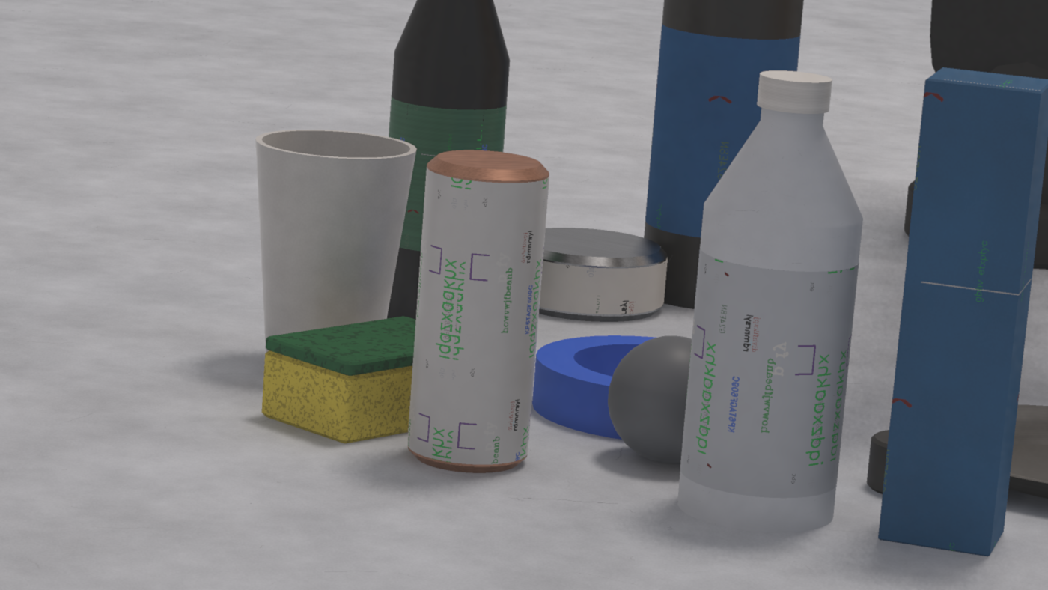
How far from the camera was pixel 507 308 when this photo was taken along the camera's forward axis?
1370 millimetres

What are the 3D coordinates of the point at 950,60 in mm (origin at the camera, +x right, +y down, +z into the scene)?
(260, -143, 1950)

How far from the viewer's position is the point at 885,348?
168.7cm

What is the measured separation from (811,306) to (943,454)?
0.08 meters

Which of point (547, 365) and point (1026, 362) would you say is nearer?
point (547, 365)

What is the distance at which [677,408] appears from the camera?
4.581 feet

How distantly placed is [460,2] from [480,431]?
32.4 centimetres

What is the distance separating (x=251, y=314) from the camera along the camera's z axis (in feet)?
5.42

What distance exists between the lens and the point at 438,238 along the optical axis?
1.37 meters

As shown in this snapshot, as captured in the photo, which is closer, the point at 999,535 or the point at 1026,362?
the point at 999,535

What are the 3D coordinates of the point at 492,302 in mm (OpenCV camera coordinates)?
(-13, 3, 1367)

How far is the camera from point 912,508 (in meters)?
1.33

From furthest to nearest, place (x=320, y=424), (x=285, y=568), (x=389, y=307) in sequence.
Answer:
(x=389, y=307) > (x=320, y=424) > (x=285, y=568)

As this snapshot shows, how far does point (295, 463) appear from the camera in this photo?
138.0 cm

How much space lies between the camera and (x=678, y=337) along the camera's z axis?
1419 mm

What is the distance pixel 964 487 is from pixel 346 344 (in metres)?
0.29

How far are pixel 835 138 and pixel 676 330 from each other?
697mm
